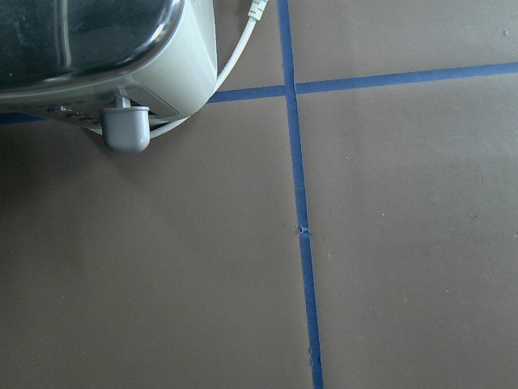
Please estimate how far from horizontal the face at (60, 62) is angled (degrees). 10 deg
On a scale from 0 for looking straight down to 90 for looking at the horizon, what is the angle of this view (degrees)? 3 deg
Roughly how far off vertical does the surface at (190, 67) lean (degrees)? 1 deg
